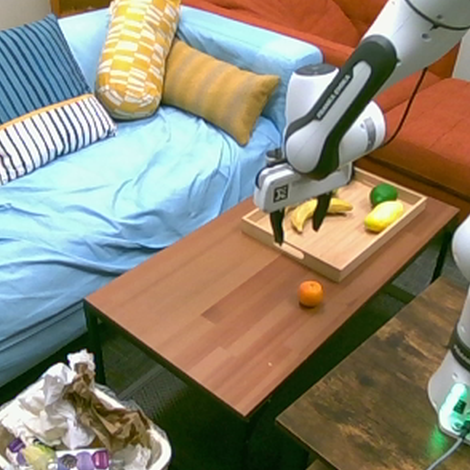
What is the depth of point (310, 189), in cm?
117.0
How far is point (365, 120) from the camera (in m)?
0.99
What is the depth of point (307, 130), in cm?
94.4
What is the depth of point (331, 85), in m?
0.89
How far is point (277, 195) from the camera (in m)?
1.14
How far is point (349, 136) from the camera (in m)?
0.97
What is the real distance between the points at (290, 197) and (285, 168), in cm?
5.7
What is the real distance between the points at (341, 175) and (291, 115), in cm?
18.9
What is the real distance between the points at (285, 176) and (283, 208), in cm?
7.6
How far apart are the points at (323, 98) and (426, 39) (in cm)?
15.9
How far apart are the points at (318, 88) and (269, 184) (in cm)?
18.7
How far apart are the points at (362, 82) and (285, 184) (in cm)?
30.9
